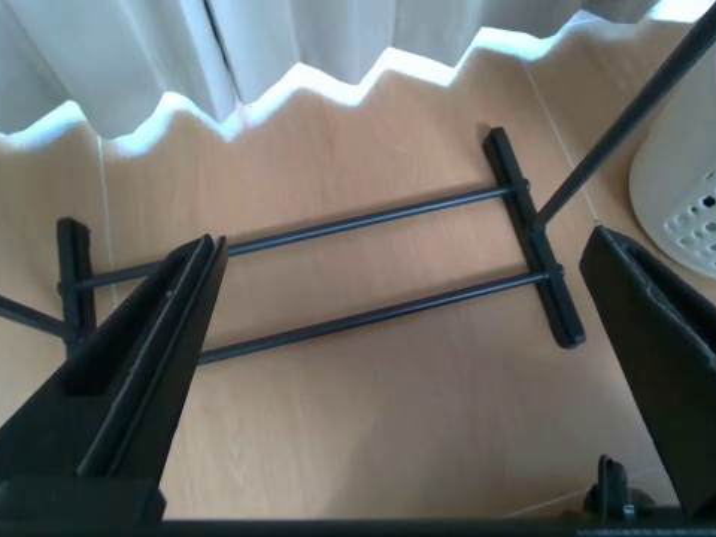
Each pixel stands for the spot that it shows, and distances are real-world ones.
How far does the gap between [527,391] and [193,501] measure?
523mm

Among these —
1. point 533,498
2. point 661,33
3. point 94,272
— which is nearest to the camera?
point 533,498

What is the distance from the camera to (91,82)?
0.747m

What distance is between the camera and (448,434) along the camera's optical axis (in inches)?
28.82

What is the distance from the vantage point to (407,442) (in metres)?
0.728

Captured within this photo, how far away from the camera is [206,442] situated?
2.391 feet

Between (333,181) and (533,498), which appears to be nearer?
(533,498)

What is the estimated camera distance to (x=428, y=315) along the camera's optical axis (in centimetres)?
79.4

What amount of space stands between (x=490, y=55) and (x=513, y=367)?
62.7cm

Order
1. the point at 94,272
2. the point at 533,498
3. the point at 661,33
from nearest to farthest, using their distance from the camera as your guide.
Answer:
1. the point at 533,498
2. the point at 94,272
3. the point at 661,33

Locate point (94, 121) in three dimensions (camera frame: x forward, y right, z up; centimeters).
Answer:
(80.5, -43.4, 24.2)

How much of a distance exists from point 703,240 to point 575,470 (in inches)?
15.86

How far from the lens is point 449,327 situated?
2.584 feet

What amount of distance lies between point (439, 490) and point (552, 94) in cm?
75.8

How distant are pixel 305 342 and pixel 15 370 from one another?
0.449 m

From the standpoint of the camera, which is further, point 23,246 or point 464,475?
point 23,246

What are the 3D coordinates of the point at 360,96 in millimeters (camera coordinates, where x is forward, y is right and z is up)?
(941, 3, 333)

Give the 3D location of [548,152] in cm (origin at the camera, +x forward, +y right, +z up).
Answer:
(90.3, 35.4, 21.6)

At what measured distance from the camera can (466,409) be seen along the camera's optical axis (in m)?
0.744

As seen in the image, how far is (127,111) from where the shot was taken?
2.732 feet

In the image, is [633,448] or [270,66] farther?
[270,66]

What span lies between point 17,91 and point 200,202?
318 mm

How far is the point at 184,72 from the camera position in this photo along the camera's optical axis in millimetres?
792
